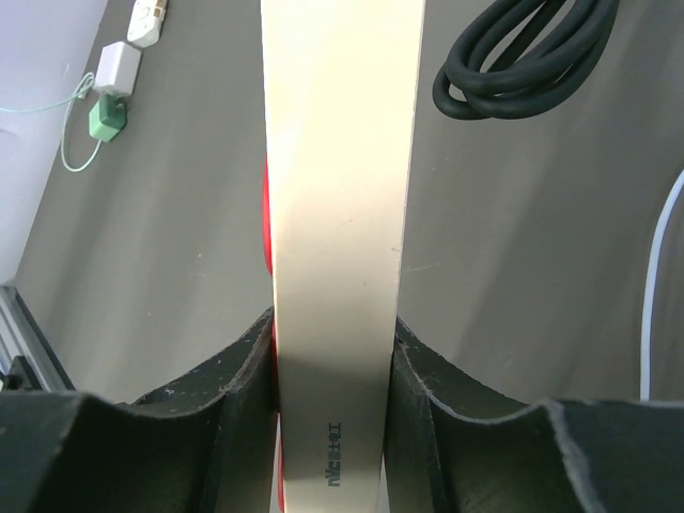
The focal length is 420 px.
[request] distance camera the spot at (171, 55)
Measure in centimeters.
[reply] It's 48.5 cm away.
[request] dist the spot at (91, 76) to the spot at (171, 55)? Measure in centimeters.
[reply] roughly 22.8 cm
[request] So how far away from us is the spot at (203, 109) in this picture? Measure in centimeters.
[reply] 42.4 cm, roughly.
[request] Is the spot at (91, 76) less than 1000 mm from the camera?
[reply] yes
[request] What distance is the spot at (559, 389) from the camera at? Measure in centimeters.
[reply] 19.9 cm.
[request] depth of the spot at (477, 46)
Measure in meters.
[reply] That's 0.159 m.
